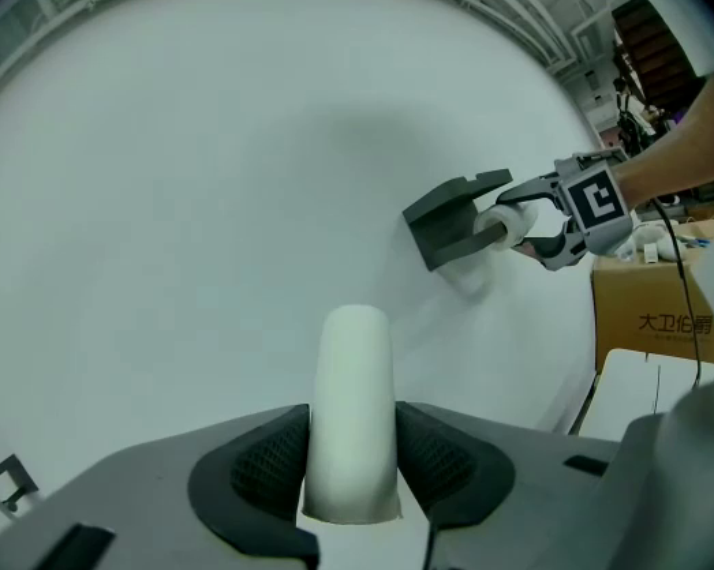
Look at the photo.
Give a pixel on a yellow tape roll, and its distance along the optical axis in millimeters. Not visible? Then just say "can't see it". can't see it
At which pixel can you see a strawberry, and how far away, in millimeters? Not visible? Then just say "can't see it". can't see it
Give a pixel on a tube, and its distance along the optical axis in millimeters. Not visible? Then just say "can't see it". [352, 404], 86 mm
